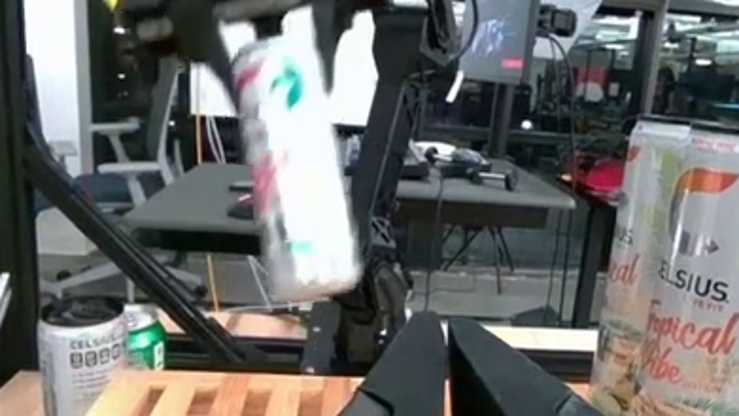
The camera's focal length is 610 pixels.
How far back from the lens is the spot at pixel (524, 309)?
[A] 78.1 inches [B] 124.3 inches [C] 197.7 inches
B
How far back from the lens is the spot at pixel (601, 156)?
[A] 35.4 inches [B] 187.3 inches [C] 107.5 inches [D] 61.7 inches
C
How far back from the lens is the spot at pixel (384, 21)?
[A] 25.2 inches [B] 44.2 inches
A
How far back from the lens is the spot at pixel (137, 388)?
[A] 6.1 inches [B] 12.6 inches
B
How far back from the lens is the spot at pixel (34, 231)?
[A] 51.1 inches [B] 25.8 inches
B
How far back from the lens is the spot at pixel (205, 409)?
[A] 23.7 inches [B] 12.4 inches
B
